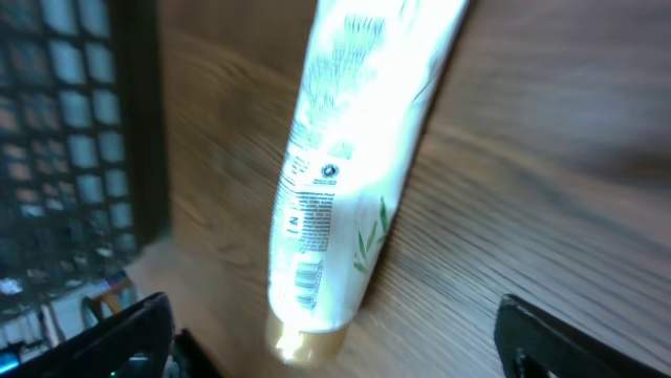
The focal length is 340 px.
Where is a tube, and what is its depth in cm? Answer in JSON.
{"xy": [381, 40], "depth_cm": 13.1}
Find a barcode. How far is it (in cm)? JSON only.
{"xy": [308, 269], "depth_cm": 16.2}
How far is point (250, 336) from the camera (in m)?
0.32
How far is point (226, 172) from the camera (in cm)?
28.3
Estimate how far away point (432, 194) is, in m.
0.16
